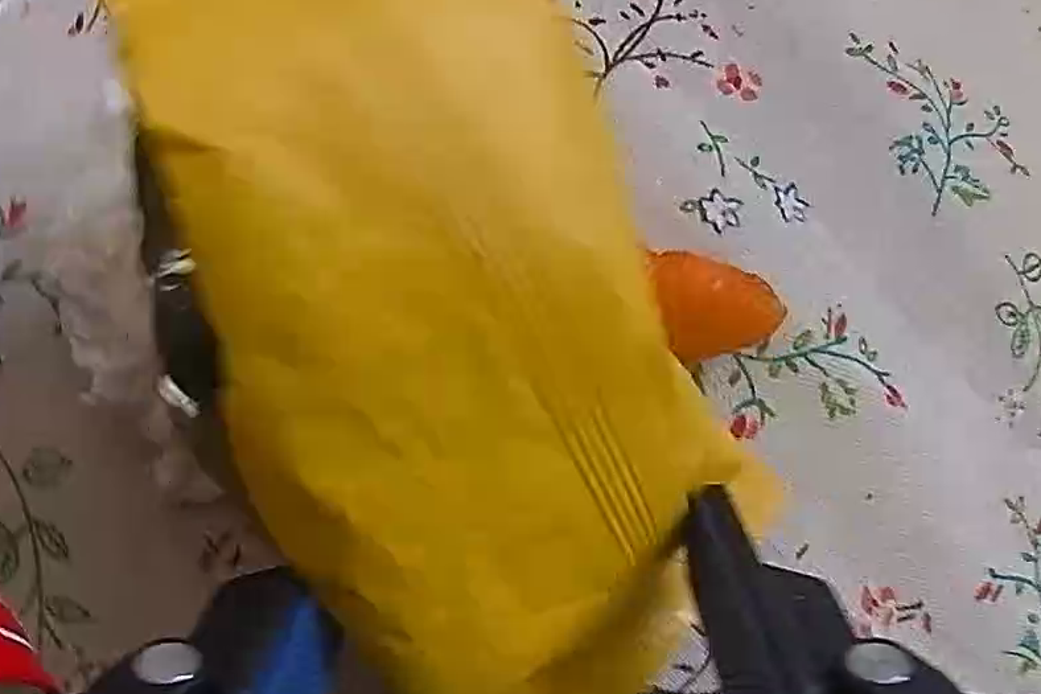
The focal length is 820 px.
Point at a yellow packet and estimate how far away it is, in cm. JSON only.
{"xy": [466, 426], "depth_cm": 9.1}
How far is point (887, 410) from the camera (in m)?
0.157
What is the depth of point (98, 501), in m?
0.126
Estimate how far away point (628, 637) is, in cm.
10.0
